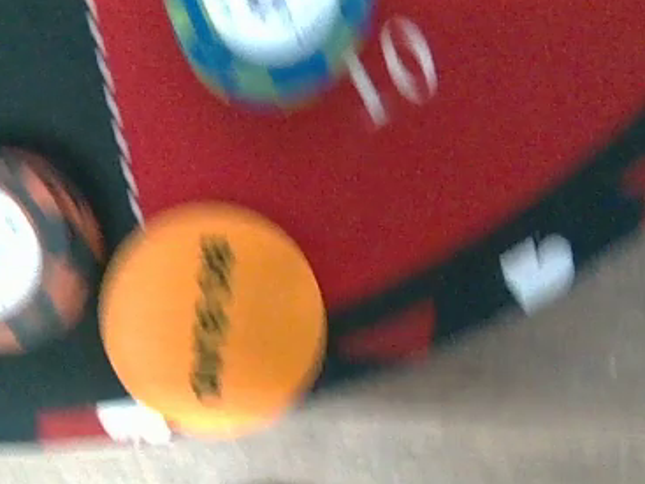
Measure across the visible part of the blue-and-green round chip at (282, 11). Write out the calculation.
Actual size ≈ 4.0 cm
Opposite edges: (167, 11), (371, 11)
Apparent size = 371 - 167 = 204 px
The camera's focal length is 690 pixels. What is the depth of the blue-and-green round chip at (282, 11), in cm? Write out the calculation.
Depth = focal length * actual size / apparent size = 690 * 4.0 / 204 = 13.5 cm
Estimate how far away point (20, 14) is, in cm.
14.7
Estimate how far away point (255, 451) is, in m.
0.162
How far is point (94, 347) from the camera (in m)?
0.157
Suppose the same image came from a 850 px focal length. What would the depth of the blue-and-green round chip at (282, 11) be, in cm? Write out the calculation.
Depth = focal length * actual size / apparent size = 850 * 4.0 / 204 = 16.7 cm
